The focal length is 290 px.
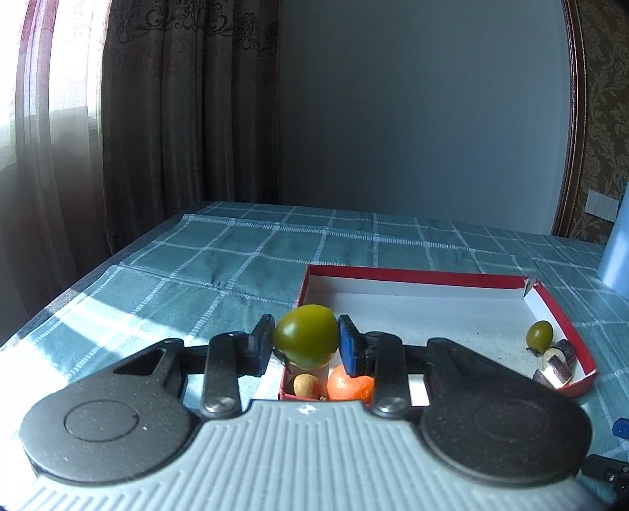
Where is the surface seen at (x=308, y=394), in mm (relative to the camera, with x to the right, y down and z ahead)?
(1, 102, 189)

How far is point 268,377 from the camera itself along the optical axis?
0.233 meters

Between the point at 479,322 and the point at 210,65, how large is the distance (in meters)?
0.993

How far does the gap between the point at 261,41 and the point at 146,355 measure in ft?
4.380

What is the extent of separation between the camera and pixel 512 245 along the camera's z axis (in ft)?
1.666

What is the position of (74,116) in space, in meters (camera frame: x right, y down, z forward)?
(-0.596, -0.342, 0.514)

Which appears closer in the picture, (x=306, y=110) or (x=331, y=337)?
(x=331, y=337)

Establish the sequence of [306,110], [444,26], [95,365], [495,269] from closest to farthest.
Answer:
[95,365] < [495,269] < [444,26] < [306,110]

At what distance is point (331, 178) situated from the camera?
125.3cm

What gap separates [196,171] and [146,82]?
33.3 cm

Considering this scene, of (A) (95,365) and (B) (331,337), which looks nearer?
(B) (331,337)

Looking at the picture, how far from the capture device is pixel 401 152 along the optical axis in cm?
108.7

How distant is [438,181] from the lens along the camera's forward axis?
106.6 centimetres

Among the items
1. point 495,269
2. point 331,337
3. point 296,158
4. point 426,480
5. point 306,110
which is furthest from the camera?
point 296,158

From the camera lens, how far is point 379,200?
120.7 cm

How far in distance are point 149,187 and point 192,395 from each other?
746 millimetres

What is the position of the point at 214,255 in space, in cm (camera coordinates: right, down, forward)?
(-14.1, 0.8, 42.7)

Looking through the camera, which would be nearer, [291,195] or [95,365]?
[95,365]

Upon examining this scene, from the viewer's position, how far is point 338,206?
129.6 centimetres

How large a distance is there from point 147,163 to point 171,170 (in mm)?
77

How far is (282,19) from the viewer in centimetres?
102.8

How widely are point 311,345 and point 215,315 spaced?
0.693ft

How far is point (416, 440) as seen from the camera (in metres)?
0.048
